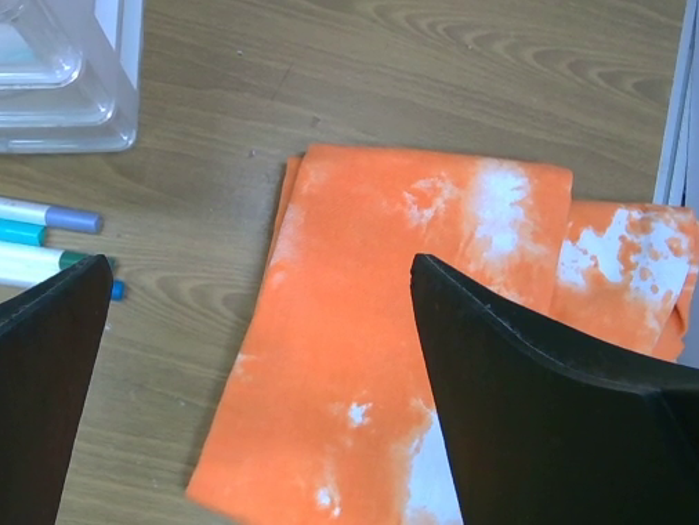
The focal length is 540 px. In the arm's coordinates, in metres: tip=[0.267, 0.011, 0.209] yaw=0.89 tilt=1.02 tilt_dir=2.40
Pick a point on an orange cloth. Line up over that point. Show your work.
Orange cloth: pixel (326, 434)
Where the gripper would land: (241, 272)
Offset right in the image ~ 0.049 m
Offset up in the image ~ -0.095 m
Image right, in the arm's axes = (cos(yaw), sin(yaw)) = (cos(0.89), sin(0.89)) = (0.629, 0.777)
Image up, in the arm's axes = (-sin(yaw), cos(yaw)) = (-0.777, 0.629)
Move = offset right * image right + offset up * image up = 0.049 * (0.629, 0.777) + (-0.095) * (-0.777, 0.629) = (0.105, -0.022) m
New position = tip + move = (0.267, 0.011) + (0.105, -0.022) = (0.372, -0.011) m
Distance to move = sqrt(0.105**2 + (-0.022)**2) = 0.107 m
Lined up already (within 0.02 m)? 0.107 >= 0.02, so no
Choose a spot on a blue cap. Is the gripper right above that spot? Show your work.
Blue cap: pixel (2, 228)
Where the gripper would land: (241, 272)
Offset right in the image ~ -0.143 m
Offset up in the image ~ 0.026 m
Image right, in the arm's axes = (cos(yaw), sin(yaw)) = (cos(0.89), sin(0.89)) = (0.629, 0.777)
Image up, in the arm's axes = (-sin(yaw), cos(yaw)) = (-0.777, 0.629)
Move = offset right * image right + offset up * image up = -0.143 * (0.629, 0.777) + 0.026 * (-0.777, 0.629) = (-0.110, -0.095) m
New position = tip + move = (0.267, 0.011) + (-0.110, -0.095) = (0.157, -0.084) m
Distance to move = sqrt((-0.110)**2 + (-0.095)**2) = 0.145 m
Lined up (within 0.02 m)? 0.145 >= 0.02, so no
